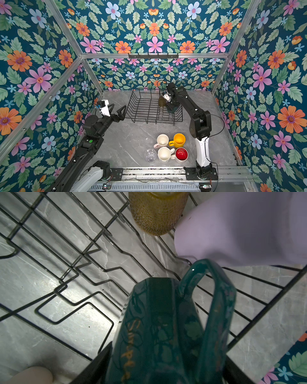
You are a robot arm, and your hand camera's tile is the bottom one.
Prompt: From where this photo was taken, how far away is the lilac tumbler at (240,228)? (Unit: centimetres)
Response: ~7.5 cm

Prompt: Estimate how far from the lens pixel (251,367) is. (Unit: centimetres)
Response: ~30.9 cm

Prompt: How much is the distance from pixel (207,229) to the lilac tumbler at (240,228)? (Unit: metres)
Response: ~0.033 m

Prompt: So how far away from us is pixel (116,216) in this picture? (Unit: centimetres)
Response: ~17.3 cm

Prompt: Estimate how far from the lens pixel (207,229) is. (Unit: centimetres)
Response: ~10.4 cm

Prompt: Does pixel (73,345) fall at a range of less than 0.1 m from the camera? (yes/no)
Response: no

